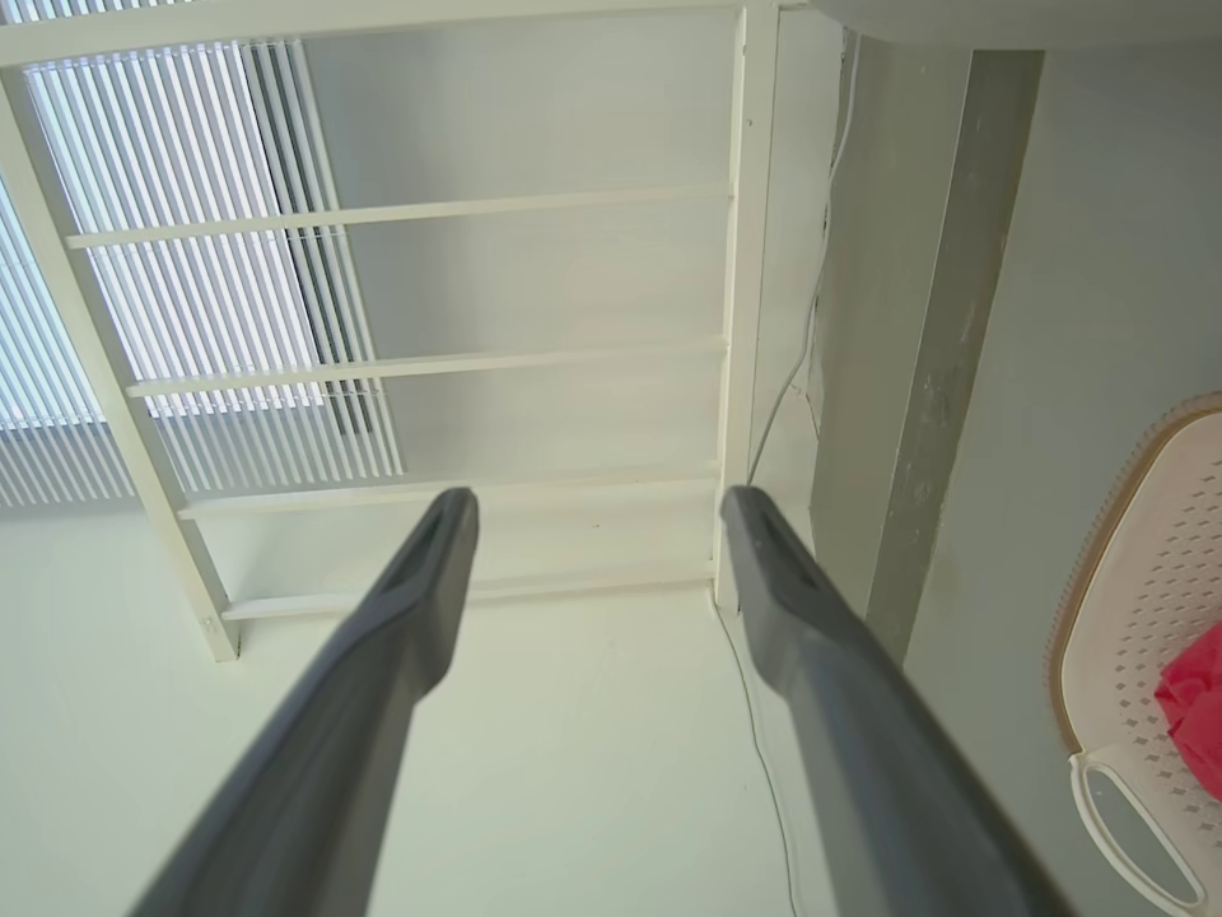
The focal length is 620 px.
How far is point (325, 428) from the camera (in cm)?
105.6
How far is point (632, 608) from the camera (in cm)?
105.8
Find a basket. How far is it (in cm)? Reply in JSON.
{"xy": [1188, 555], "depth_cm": 38.9}
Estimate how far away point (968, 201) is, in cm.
62.6
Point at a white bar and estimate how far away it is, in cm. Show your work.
Position in the image: (702, 345)
Edges: (126, 389), (725, 342)
Size in pixels = √((725 − 126)² + (389 − 342)²) = 601 px
Real size ≈ 85.7 cm
Depth = focal length × real size / size in pixels = 620 × 85.7 / 601 = 88.4 cm
